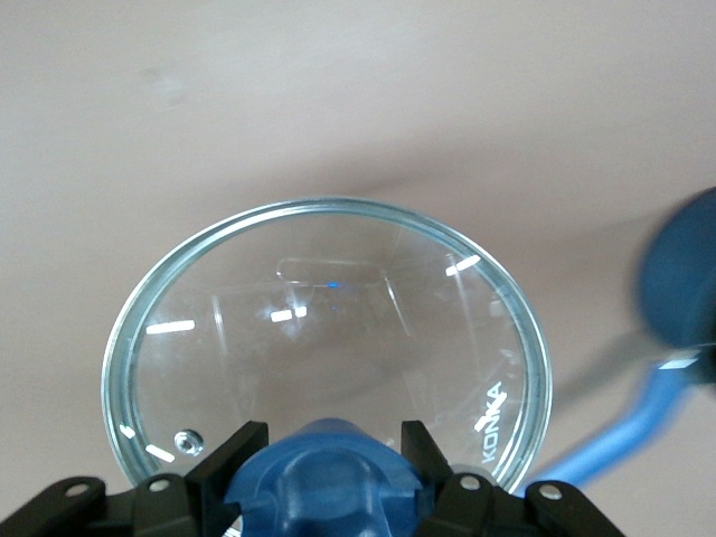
<question>In this picture, how far from the camera is the round lid at x=326, y=348? In centimetres, please. A rough figure will do. Answer in a sentence.</question>
<answer>The round lid at x=326, y=348 sits about 29 cm away.</answer>
<question>What is the distance between the camera and the surface at x=493, y=184? In centimetres, please. A rough figure will do. Tell me briefly.</question>
<answer>About 34 cm from the camera.</answer>
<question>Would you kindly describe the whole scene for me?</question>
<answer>A transparent round lid with a pale rim and the word KONKA printed on it sits in front of a black and blue gripper. To the right is a blue object with a dark blue rounded end, partly cut off by the edge of the photo. The background is a plain, pale surface with soft shadows.</answer>
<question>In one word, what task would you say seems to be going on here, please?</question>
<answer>Grasping</answer>
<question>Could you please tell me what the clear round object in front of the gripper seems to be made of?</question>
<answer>It seems to be made of clear glass or a similar transparent material.</answer>
